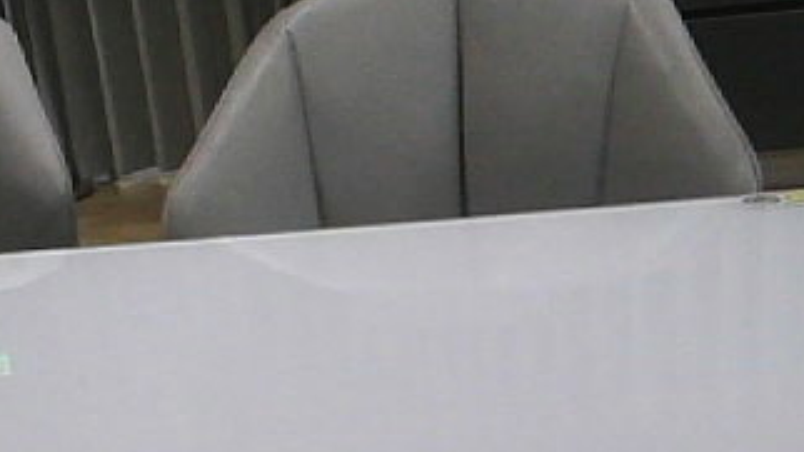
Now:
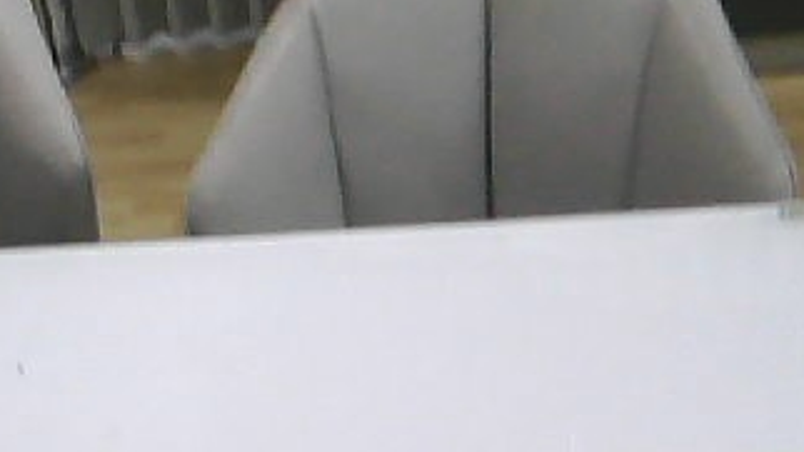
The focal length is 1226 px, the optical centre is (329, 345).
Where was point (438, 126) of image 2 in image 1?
[413, 143]
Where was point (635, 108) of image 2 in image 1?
[603, 117]
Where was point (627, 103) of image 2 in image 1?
[595, 112]
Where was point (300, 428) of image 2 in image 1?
[270, 369]
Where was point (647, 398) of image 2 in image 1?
[615, 335]
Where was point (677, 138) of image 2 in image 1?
[644, 140]
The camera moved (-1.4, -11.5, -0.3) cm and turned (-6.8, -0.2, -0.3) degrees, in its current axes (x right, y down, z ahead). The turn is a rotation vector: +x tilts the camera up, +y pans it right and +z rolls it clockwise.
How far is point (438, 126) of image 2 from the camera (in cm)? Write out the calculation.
In image 1: (413, 143)
Lens distortion: small
With the camera's turn undone = (413, 143) rotated by (6.8, 0.2, 0.3) degrees = (421, -10)
Shift in y = -10 - 126 = -136 px
Pixels from centre = -10 - 345 = -355 px
Depth = (focal length · move down - pixels from centre · move ahead) / shift = (1226 · (-11.5) - (-355) · (-0.3)) / (-136) = (-14099 - 106.5) / (-136) = -14205.5 / (-136) = 104.5 cm
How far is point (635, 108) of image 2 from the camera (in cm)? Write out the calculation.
In image 1: (603, 117)
Lens distortion: small
With the camera's turn undone = (603, 117) rotated by (6.8, 0.2, 0.3) degrees = (617, -36)
Shift in y = -36 - 108 = -144 px
Pixels from centre = -36 - 345 = -381 px
Depth = (focal length · move down - pixels from centre · move ahead) / shift = (1226 · (-11.5) - (-381) · (-0.3)) / (-144) = (-14099 - 114.3) / (-144) = -14213.3 / (-144) = 98.7 cm
